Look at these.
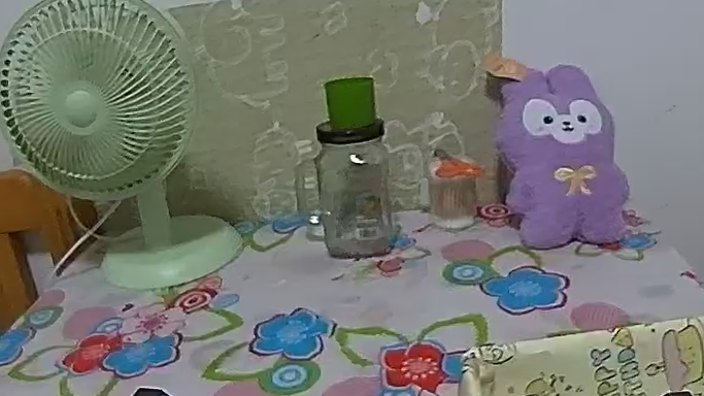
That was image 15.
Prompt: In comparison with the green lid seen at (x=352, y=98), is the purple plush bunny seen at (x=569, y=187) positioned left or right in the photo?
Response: Right.

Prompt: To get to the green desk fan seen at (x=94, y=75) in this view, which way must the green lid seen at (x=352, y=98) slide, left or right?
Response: Left.

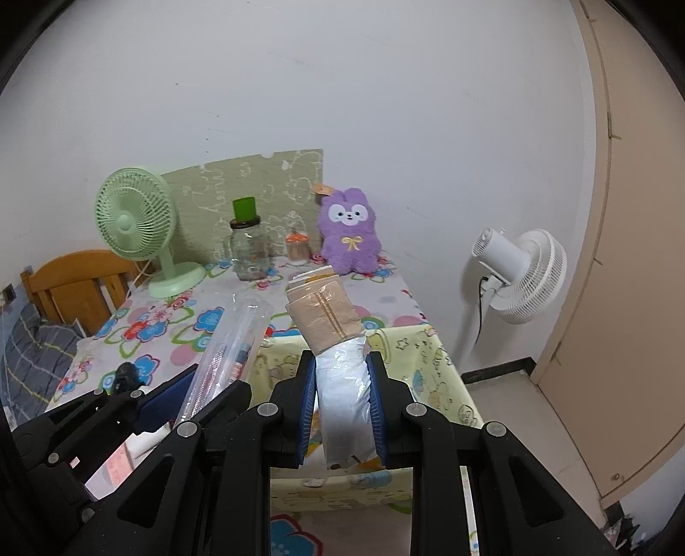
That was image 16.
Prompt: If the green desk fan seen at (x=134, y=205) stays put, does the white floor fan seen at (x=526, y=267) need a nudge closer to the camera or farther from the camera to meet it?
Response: Closer.

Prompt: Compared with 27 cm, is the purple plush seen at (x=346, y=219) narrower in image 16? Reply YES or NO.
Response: YES.

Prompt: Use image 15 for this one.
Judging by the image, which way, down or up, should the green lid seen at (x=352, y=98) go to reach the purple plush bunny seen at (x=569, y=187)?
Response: Down.

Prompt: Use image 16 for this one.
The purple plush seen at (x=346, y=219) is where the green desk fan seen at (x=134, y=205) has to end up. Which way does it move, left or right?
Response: Right.

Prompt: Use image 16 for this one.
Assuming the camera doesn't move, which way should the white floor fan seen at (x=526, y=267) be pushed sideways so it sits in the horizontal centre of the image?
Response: Left.

